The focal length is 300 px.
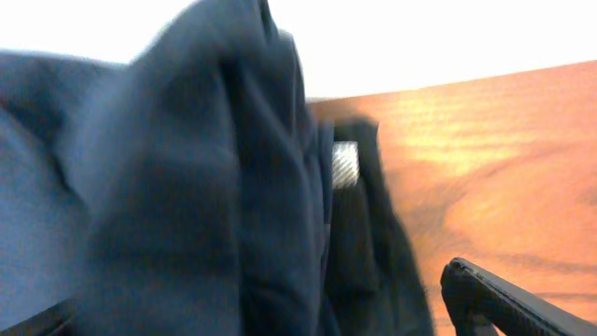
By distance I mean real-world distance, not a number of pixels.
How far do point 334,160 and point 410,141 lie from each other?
0.089 metres

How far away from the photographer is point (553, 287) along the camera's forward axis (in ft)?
0.524

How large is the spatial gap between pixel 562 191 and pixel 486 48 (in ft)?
0.334

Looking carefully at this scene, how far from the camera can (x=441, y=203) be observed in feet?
0.607

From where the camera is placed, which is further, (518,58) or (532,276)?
(518,58)

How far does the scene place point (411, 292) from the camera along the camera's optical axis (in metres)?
0.158

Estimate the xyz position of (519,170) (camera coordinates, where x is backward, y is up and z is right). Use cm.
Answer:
(-18.8, -0.1, 13.7)

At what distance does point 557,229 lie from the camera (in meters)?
0.171

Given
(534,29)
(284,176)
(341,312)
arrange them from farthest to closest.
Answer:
1. (534,29)
2. (341,312)
3. (284,176)

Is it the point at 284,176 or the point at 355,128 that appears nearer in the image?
the point at 284,176

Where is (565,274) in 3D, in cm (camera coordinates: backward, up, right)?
(-16.1, -5.7, 14.2)

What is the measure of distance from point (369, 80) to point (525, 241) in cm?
13.8

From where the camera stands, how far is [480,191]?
0.607 feet

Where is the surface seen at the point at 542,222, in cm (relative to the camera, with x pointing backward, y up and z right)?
(-17.4, -3.1, 14.0)

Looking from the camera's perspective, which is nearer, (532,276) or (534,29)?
(532,276)

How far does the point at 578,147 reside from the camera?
19.0cm

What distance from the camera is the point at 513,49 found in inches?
7.93

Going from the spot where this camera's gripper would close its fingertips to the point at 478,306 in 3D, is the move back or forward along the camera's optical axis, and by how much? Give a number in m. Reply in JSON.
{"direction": "back", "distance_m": 0.018}

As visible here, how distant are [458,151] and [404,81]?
0.205 feet

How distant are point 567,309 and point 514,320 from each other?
134 mm

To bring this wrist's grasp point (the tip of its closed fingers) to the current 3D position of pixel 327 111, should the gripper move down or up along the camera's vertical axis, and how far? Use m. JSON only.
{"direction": "up", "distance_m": 0.075}

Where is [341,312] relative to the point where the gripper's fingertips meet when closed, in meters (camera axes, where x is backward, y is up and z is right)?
(-0.040, -0.031, 0.019)

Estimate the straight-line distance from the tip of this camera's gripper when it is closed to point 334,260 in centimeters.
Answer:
4.4

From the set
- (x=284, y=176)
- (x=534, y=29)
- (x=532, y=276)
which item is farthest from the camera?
(x=534, y=29)

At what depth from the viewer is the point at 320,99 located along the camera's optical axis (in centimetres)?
22.5

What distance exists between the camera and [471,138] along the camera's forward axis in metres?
0.200

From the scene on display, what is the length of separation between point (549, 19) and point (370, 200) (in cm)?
16.1
